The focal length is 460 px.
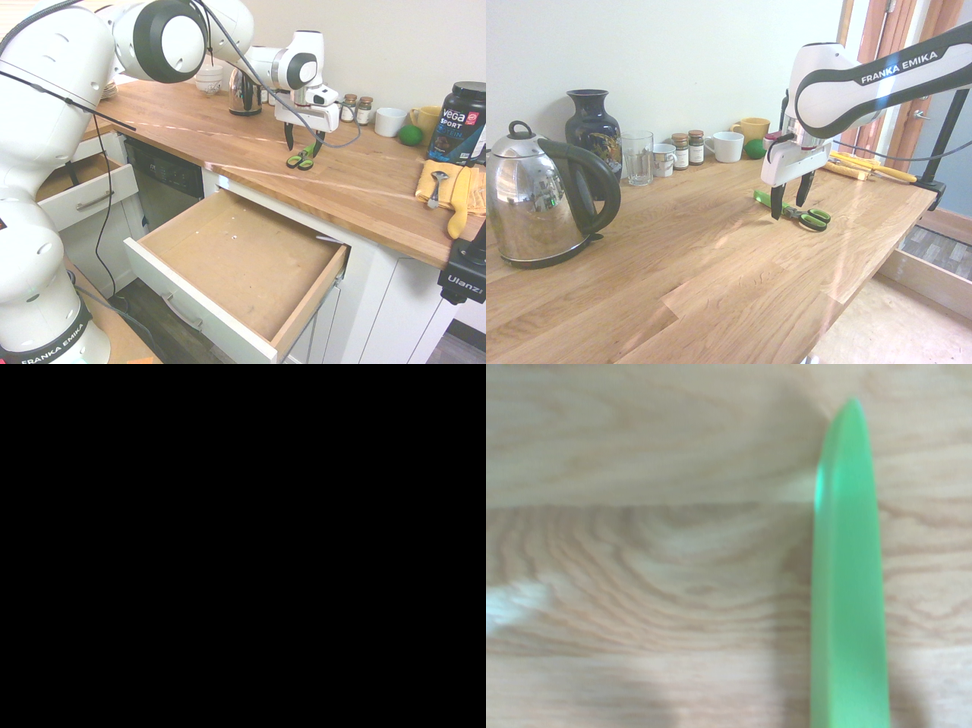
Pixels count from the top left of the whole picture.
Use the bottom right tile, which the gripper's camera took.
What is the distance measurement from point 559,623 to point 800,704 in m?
0.086

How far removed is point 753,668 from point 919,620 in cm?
5.9

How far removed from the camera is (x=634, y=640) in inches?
6.19

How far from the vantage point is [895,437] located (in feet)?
0.541

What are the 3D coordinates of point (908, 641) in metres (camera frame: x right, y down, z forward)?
(0.061, 0.034, 0.158)

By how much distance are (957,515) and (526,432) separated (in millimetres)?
154

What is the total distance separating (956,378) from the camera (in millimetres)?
168

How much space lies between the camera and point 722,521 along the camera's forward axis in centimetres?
16.1

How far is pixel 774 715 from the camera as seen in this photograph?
0.155m

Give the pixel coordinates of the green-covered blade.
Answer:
(848,577)

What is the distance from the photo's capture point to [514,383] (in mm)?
165

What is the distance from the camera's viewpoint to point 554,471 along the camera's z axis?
162 mm

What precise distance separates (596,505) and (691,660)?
0.207ft

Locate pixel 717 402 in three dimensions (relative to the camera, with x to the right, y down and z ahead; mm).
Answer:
(-5, -50, 165)

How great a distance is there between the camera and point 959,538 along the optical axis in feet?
0.531
